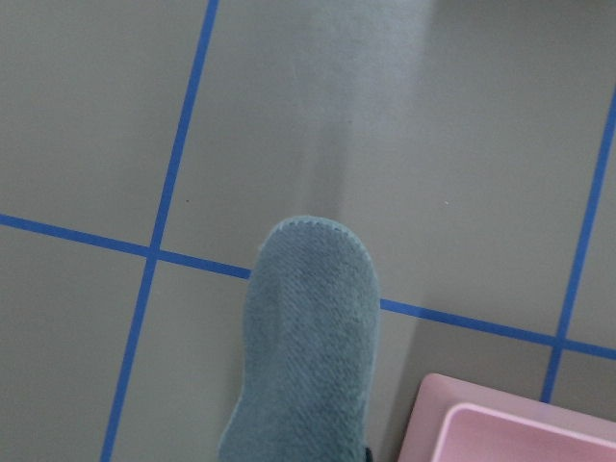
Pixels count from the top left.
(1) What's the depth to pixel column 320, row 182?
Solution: 0.429 m
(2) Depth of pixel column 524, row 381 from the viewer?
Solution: 0.430 m
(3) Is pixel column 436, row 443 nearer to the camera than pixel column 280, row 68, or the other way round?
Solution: pixel column 436, row 443
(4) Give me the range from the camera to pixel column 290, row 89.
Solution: 0.428 m
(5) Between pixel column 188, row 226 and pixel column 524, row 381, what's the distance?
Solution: 0.357 m
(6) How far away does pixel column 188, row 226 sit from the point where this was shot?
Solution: 0.430 m
